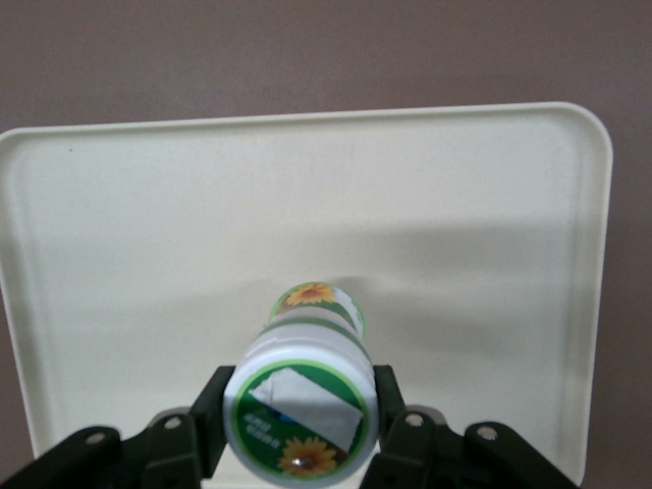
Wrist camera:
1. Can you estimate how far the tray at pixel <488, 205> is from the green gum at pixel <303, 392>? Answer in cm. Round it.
About 17 centimetres.
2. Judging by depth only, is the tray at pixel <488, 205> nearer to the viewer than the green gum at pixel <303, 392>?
no
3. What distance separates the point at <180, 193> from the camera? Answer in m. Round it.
Looks like 0.25 metres.
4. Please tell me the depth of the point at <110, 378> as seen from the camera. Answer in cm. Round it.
I'd say 28 centimetres.
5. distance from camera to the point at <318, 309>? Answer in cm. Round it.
That's 17 centimetres.
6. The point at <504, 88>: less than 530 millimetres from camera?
yes
